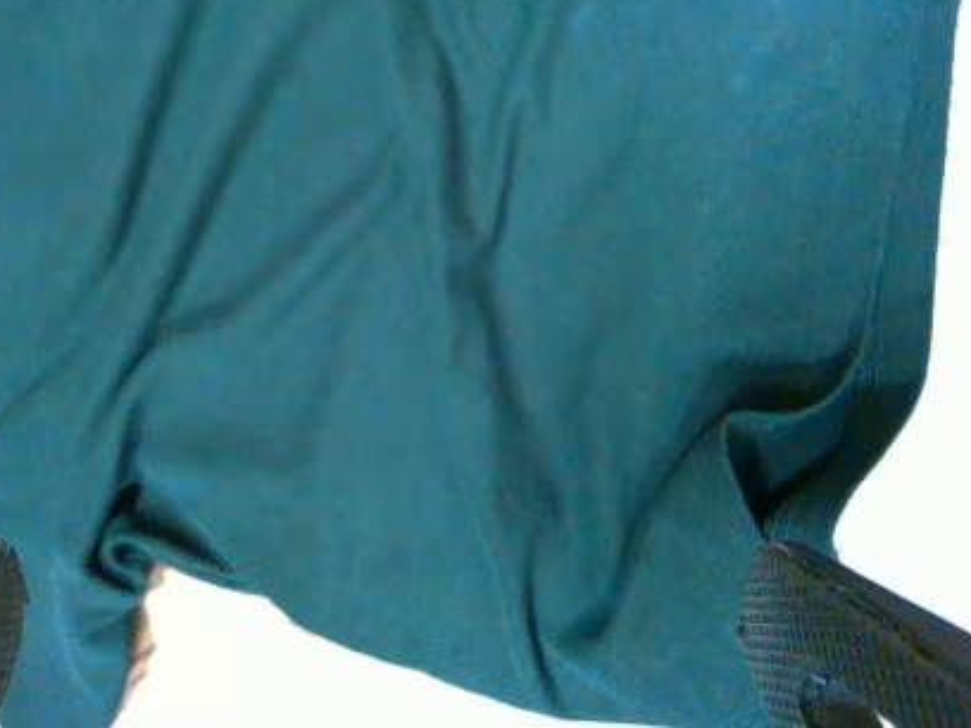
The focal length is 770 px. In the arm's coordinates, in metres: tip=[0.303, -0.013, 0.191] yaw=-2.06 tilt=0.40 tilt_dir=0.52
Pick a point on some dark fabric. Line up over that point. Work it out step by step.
Dark fabric: at (353, 203)
Spot straight below the gripper: (571, 277)
Offset right in the picture ≈ -0.086 m
Offset up in the picture ≈ 0.023 m
Picture right, in the arm's axes = (cos(yaw), sin(yaw)) = (cos(-2.06), sin(-2.06)) = (-0.470, -0.883)
Picture up, in the arm's axes = (-sin(yaw), cos(yaw)) = (0.883, -0.470)
Move = offset right × picture right + offset up × picture up = -0.086 × (-0.470, -0.883) + 0.023 × (0.883, -0.470) = (0.061, 0.065) m
New position = tip + move = (0.303, -0.013) + (0.061, 0.065) = (0.364, 0.052) m
Length of the move = √(0.061² + 0.065²) = 0.089 m
Lined up before moving (within 0.02 m)? 0.089 ≥ 0.02, so no
